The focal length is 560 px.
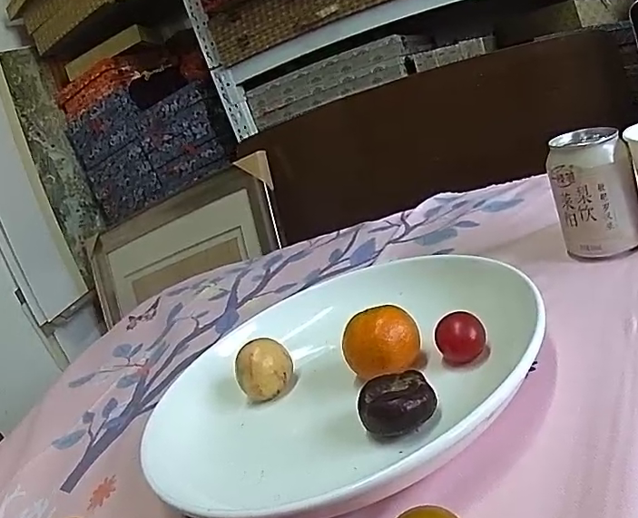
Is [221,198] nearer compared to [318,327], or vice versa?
[318,327]

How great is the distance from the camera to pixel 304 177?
4.308 ft

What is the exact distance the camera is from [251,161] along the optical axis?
1323 millimetres

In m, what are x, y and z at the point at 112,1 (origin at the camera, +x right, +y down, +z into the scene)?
(-0.622, -0.760, 1.425)

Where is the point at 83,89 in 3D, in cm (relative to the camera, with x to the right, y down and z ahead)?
(-75.1, -55.3, 159.3)

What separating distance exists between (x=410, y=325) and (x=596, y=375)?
4.36 inches

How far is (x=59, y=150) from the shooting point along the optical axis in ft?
5.333

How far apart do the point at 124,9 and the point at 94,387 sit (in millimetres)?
1325

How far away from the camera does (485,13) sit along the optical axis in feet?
3.962

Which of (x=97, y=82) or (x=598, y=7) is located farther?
(x=97, y=82)

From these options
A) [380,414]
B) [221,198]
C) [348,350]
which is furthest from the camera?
[221,198]

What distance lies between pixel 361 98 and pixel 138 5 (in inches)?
32.31

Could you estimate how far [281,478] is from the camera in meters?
0.280

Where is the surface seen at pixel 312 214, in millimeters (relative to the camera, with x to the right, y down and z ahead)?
(-17, -105, 1325)

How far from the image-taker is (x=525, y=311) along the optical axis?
0.975 ft

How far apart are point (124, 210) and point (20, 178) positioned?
0.358 m

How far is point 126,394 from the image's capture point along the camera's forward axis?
0.521 meters

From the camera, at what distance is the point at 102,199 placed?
5.555 ft

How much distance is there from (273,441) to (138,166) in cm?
143.7

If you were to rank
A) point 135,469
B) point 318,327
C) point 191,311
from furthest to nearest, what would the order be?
point 191,311 > point 318,327 > point 135,469

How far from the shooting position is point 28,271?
57.97 inches

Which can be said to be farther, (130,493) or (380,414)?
(130,493)

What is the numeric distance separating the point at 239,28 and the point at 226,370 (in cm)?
106.6
